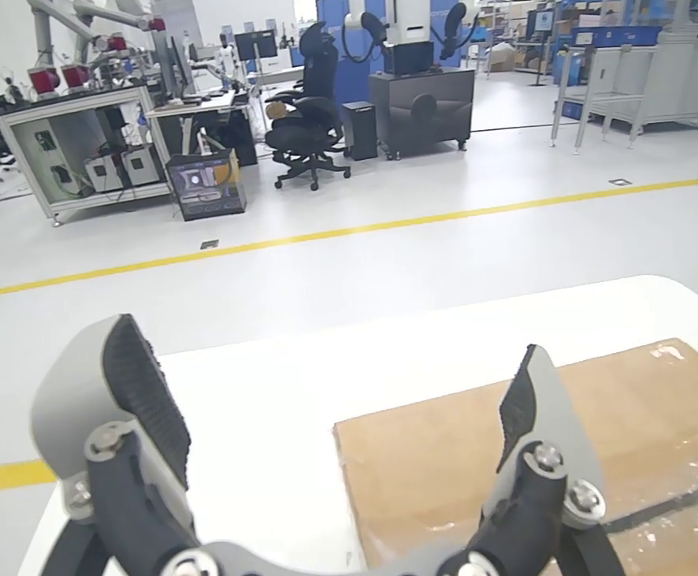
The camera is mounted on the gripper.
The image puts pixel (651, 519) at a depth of 0.20 metres.
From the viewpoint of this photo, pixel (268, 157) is 4.12 metres away.
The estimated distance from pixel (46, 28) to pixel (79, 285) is 2.20 metres.
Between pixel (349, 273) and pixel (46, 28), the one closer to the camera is pixel (349, 273).
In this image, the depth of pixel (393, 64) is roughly 3.60 metres.
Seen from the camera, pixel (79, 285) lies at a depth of 2.12 metres.
